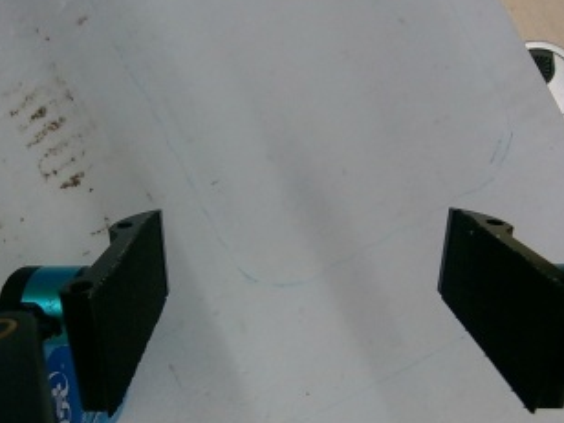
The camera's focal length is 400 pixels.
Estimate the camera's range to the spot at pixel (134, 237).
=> 8.4 cm
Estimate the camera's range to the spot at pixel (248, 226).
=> 23.0 cm
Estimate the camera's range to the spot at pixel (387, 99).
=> 22.8 cm
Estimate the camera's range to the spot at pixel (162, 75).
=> 22.7 cm
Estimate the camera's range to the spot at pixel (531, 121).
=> 22.8 cm
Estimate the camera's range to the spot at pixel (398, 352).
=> 23.2 cm
